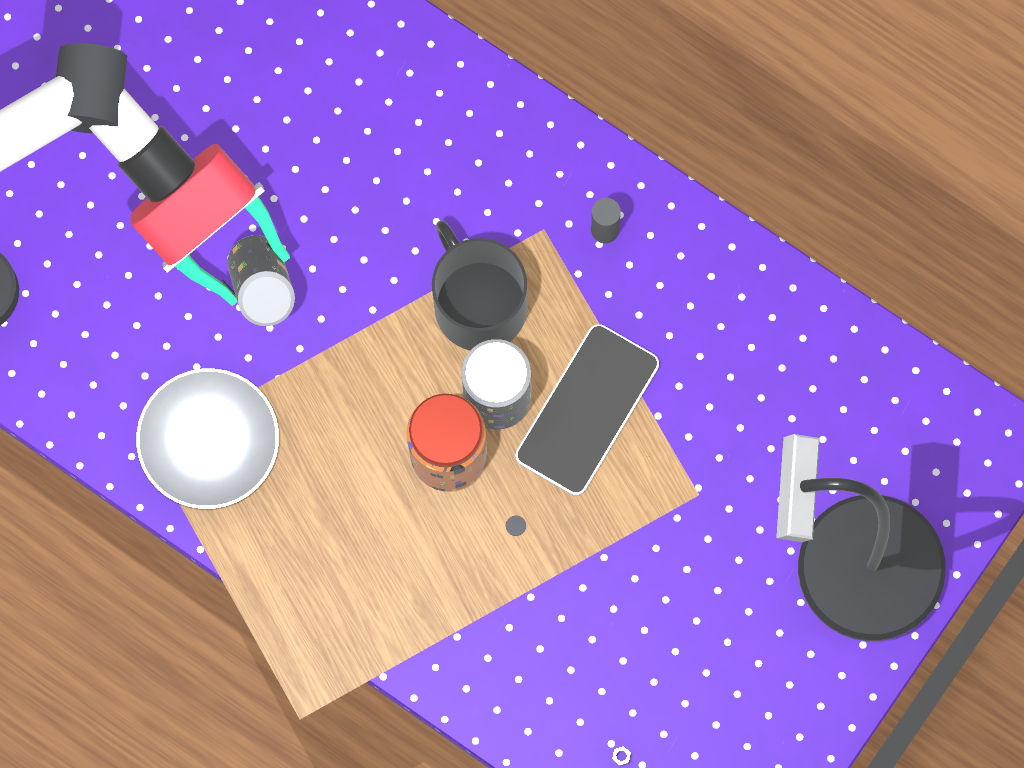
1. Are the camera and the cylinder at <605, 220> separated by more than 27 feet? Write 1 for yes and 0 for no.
0
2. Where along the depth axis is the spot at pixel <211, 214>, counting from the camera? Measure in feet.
13.1 feet
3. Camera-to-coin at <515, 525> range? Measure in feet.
13.6 feet
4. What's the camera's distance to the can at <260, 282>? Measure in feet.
13.0 feet
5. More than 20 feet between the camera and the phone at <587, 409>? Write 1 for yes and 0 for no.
0
